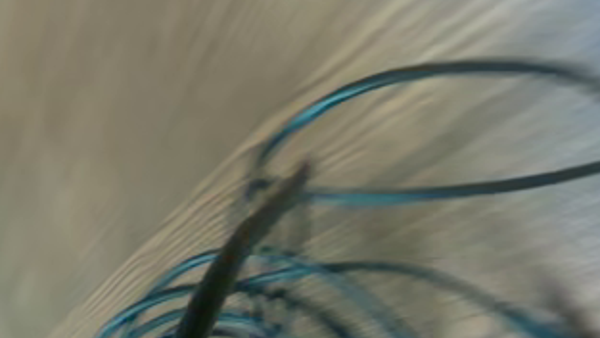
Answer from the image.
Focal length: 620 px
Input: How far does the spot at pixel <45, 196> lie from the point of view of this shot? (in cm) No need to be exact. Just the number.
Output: 73
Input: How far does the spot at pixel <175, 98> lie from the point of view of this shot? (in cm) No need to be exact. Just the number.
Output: 49
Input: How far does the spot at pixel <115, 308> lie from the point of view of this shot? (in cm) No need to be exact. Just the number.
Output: 65
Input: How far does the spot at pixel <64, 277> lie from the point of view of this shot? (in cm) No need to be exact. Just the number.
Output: 75
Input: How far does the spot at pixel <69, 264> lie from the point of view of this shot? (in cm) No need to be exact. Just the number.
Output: 72
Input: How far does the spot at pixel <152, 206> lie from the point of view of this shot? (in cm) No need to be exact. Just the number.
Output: 55
